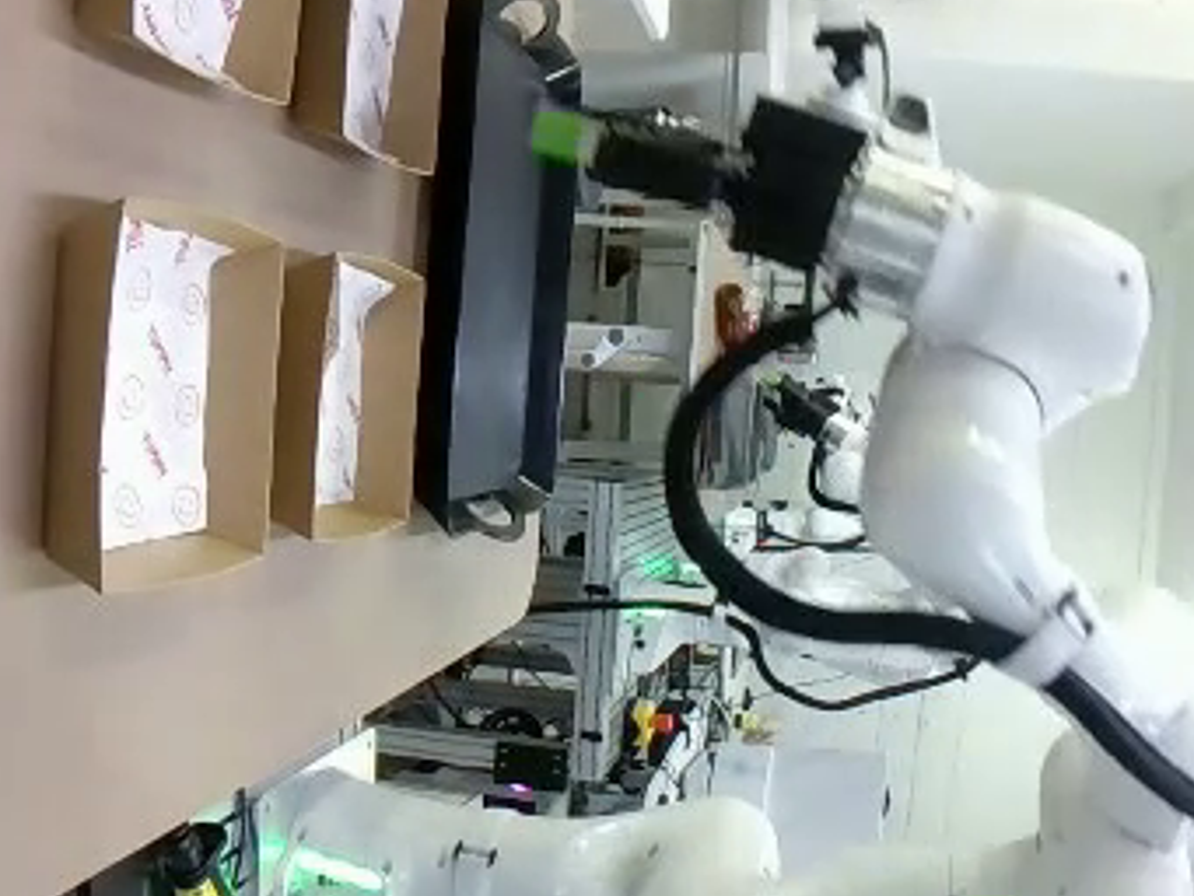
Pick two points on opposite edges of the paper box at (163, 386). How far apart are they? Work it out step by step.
Real size ≈ 15.7 cm
Edge pixels: (151, 586), (175, 205)
Size in the image = √((175 - 151)² + (586 - 205)²) = 382 px
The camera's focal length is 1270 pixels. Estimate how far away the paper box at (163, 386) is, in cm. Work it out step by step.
Depth = focal length × real size / size in the image = 1270 × 15.7 / 382 = 52.2 cm
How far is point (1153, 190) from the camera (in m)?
4.886
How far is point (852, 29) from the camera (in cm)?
62.9
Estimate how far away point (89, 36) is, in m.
0.431
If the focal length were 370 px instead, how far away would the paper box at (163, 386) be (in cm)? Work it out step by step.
Depth = focal length × real size / size in the image = 370 × 15.7 / 382 = 15.2 cm
